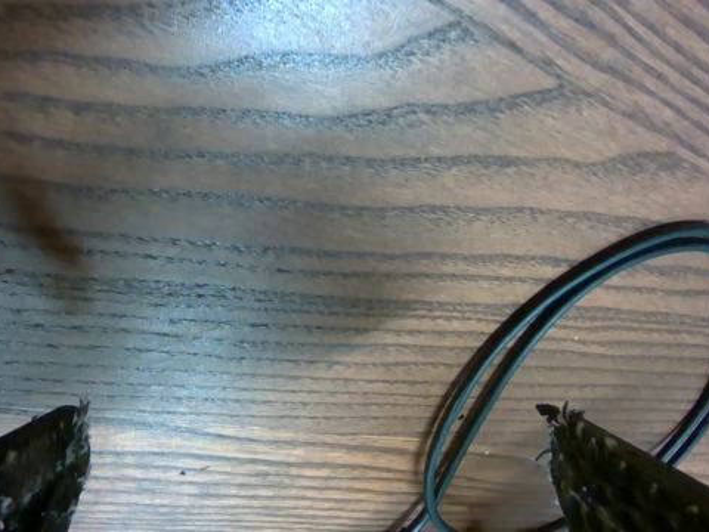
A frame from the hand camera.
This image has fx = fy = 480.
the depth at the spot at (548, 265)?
about 5.9 inches
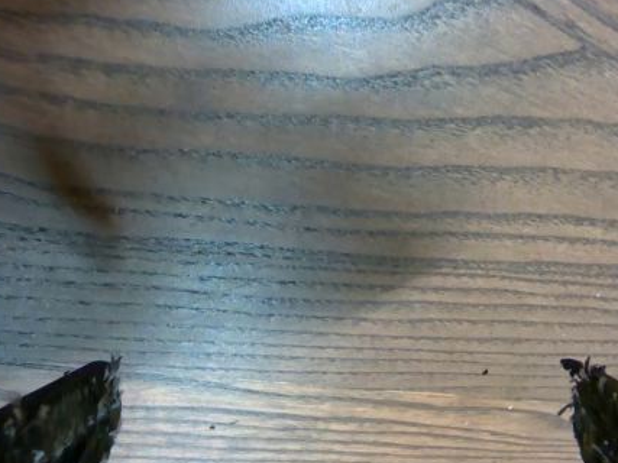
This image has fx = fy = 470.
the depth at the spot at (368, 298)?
about 5.4 inches
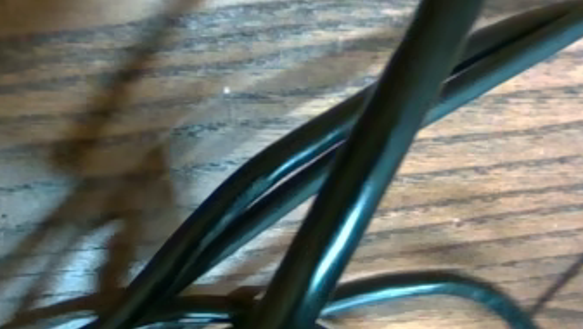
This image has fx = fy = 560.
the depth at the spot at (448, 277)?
about 5.2 inches
